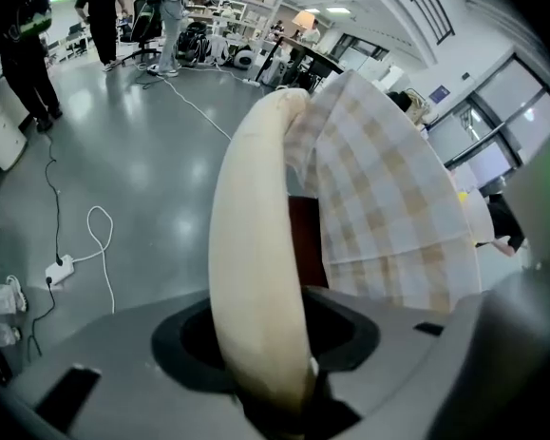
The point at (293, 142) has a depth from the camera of 16.8 in.
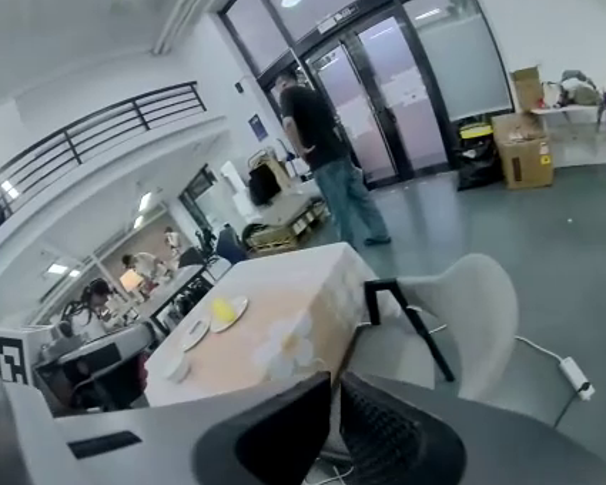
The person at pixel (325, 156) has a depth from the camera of 66.7 in.
